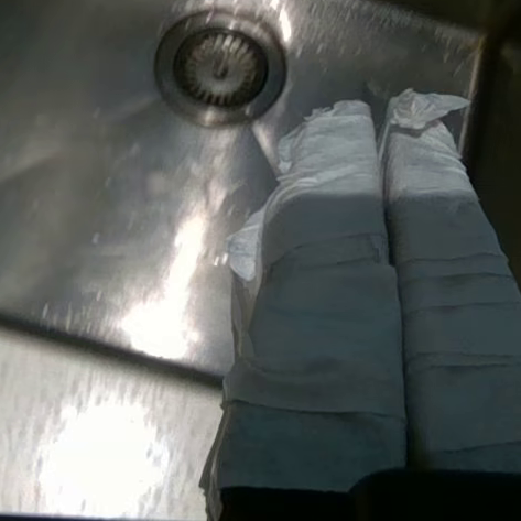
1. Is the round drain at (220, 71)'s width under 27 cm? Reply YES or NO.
YES
